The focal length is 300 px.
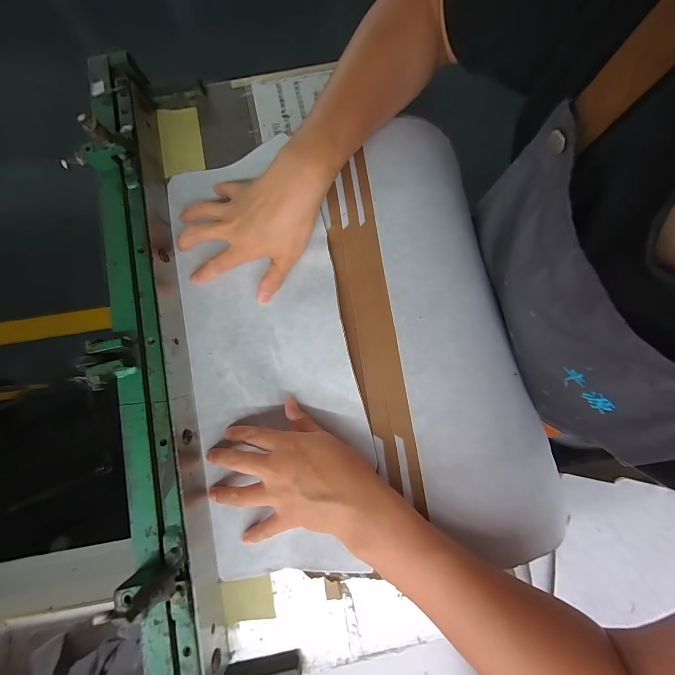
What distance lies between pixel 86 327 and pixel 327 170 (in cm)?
126.7

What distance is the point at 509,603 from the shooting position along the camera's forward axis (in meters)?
0.194

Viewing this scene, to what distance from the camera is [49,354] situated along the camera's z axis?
1.058 meters

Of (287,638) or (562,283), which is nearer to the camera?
(562,283)

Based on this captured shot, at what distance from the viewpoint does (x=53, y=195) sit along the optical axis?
1.112 metres

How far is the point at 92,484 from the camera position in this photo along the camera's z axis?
3.329 feet

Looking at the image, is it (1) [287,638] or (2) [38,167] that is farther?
(2) [38,167]

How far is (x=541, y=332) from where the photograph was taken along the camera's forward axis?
0.235 metres

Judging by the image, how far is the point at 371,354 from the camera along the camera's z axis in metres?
0.277

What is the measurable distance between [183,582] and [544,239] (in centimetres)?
38.0

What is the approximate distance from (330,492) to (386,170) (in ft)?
0.988

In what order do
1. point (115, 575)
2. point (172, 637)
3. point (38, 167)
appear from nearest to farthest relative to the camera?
point (172, 637) < point (115, 575) < point (38, 167)

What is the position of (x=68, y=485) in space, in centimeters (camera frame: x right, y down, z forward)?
(-87.5, 48.3, 97.2)

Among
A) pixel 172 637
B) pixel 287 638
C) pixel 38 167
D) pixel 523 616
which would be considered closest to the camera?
pixel 523 616

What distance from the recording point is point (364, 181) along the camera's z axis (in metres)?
0.295

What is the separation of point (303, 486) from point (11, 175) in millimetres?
1695

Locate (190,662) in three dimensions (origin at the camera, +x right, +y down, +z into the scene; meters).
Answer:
(-0.117, 0.257, 0.237)

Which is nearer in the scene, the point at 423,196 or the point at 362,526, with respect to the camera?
the point at 362,526

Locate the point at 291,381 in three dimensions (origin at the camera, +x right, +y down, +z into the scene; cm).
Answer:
(-4.6, 4.4, 30.0)

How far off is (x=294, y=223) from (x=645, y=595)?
1.847 feet

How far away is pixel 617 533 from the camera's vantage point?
0.355m

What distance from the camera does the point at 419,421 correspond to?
0.262 meters

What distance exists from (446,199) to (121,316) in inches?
13.32
